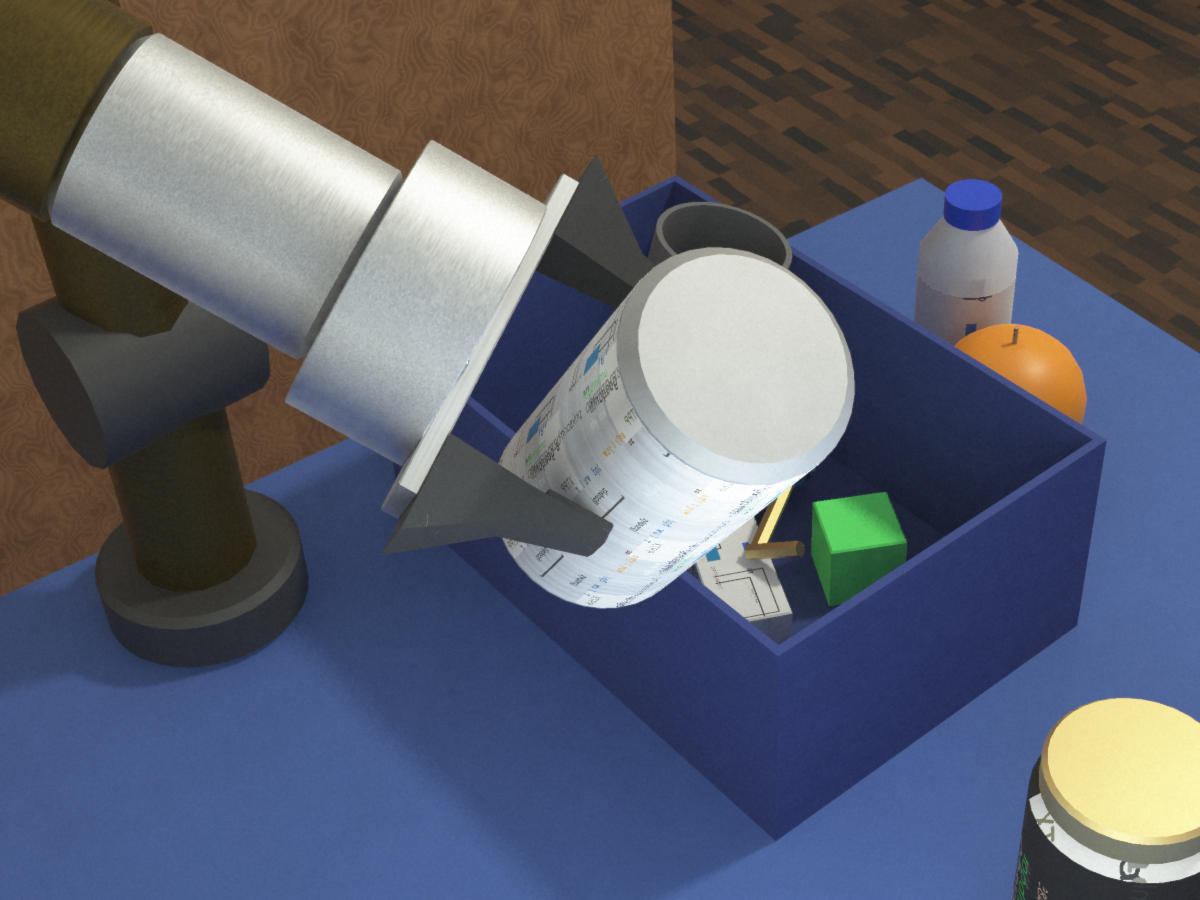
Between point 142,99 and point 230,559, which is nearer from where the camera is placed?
point 142,99

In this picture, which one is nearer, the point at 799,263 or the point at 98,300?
the point at 98,300

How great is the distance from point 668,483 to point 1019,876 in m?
0.33

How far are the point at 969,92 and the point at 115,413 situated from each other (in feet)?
6.91

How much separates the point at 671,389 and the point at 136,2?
2.674 feet

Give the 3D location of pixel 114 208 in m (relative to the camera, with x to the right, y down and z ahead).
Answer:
(-0.126, -0.063, 0.496)

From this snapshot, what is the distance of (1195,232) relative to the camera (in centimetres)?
245.1

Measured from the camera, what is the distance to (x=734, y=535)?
36.67 inches

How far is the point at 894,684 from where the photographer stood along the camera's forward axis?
0.84 metres

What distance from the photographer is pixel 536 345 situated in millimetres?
1033

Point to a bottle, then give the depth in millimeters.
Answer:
[966, 265], 1017 millimeters

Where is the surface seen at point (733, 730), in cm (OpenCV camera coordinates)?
(5.8, 12.2, 83.2)

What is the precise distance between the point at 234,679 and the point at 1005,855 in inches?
14.88

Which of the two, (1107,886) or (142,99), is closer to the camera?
(142,99)

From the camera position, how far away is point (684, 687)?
851 mm

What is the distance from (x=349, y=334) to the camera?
49.1 cm

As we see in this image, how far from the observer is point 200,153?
1.617ft

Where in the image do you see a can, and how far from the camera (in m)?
(683,420), 0.474 m

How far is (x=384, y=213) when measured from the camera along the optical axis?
0.51m
